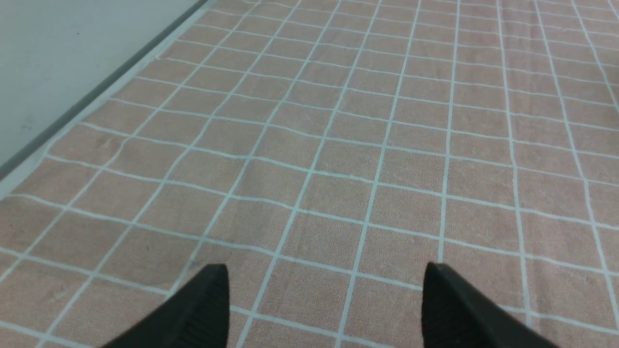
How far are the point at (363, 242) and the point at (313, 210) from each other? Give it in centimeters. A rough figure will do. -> 4 cm
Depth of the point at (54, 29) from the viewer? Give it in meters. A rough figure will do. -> 0.37 m
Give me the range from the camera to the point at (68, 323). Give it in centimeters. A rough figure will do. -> 23 cm
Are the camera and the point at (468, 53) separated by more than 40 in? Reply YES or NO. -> NO
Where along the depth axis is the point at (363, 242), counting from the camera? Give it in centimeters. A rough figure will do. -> 27 cm
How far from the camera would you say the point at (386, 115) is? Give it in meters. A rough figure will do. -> 0.37 m
